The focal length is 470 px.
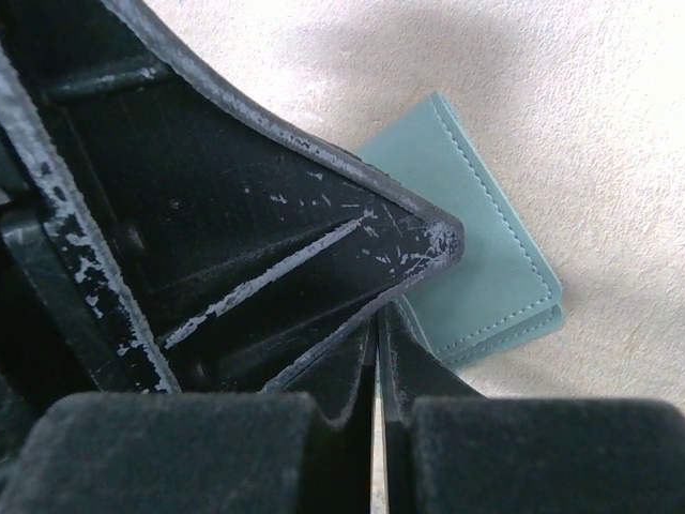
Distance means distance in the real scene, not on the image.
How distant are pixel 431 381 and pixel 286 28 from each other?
0.13 metres

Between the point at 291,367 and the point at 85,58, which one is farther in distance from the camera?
the point at 291,367

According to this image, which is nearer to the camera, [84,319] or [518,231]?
[84,319]

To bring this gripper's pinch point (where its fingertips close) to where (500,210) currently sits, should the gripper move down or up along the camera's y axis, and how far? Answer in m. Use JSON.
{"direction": "up", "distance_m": 0.031}

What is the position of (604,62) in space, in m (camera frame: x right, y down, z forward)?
(0.069, -0.051, 0.117)

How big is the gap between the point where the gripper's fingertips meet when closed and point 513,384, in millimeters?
52

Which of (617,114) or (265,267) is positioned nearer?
(265,267)

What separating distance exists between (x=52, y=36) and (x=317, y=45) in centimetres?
10.6

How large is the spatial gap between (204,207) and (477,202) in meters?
0.08

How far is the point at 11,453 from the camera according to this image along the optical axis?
65mm

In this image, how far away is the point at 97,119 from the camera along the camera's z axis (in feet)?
0.21

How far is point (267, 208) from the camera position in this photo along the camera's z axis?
0.09 meters

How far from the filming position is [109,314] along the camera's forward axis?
69 mm

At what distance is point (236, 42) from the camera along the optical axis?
16.5 centimetres

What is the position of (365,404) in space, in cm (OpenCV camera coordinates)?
(0.4, 2.4, 7.5)

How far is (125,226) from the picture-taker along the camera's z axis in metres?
0.07

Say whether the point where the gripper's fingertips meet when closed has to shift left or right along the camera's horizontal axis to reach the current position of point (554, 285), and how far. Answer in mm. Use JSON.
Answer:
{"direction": "right", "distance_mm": 49}

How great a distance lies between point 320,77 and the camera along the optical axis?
0.506 ft

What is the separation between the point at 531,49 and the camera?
12.4 centimetres

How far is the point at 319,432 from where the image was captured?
39mm

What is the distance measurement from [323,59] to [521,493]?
0.484 ft

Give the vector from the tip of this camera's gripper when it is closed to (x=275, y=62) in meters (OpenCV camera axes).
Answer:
(-0.034, -0.083, 0.011)

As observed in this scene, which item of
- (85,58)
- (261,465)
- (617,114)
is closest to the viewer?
(261,465)

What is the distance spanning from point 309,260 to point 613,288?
0.304 feet

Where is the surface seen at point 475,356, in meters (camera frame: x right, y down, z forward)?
(0.042, 0.031, 0.142)

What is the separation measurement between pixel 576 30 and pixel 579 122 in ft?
0.08

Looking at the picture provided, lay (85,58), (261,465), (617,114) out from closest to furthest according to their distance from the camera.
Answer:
(261,465) → (85,58) → (617,114)
